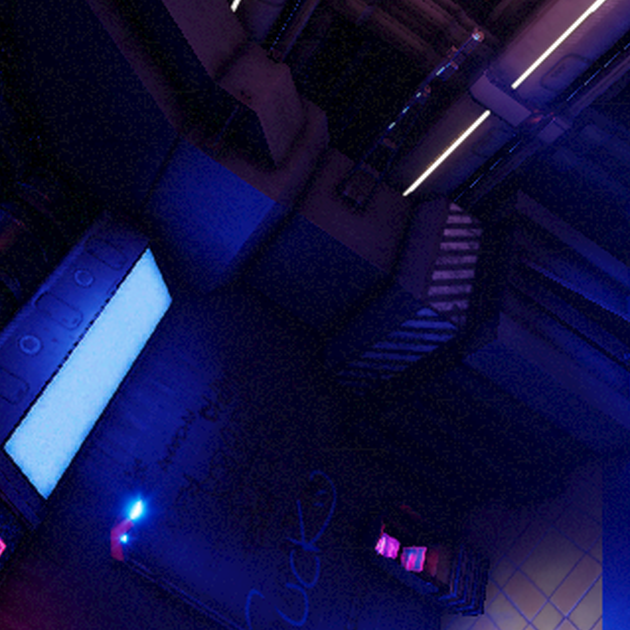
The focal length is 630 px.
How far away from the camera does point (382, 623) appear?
35.7 ft

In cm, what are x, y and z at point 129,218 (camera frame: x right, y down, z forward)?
(-333, -171, 1080)

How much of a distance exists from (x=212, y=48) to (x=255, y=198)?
2.35 metres

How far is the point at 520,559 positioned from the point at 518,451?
1743mm

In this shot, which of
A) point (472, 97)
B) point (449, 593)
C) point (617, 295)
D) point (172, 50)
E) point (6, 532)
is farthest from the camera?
point (617, 295)

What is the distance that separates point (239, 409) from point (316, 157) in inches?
184

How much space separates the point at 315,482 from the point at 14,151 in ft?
25.3

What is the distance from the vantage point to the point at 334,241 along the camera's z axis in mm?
10594

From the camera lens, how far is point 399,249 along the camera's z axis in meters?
11.4

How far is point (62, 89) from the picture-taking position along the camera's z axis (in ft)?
30.7

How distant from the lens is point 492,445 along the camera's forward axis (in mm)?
11616

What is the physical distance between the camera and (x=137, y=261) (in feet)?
34.3

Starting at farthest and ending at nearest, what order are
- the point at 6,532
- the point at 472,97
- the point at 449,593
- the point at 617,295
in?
the point at 617,295, the point at 472,97, the point at 449,593, the point at 6,532

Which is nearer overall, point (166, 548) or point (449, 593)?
point (166, 548)

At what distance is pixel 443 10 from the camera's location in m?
11.6

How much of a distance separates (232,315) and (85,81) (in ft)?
17.0

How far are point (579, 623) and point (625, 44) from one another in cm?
860

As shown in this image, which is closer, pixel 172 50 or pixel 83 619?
pixel 83 619

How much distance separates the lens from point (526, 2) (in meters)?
11.5

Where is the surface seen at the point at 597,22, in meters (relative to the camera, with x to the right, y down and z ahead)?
(3.99, -4.30, 10.47)

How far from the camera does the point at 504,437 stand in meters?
11.4

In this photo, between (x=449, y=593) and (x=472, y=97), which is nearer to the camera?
(x=449, y=593)

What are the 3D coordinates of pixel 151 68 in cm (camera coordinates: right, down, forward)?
(-248, -367, 918)
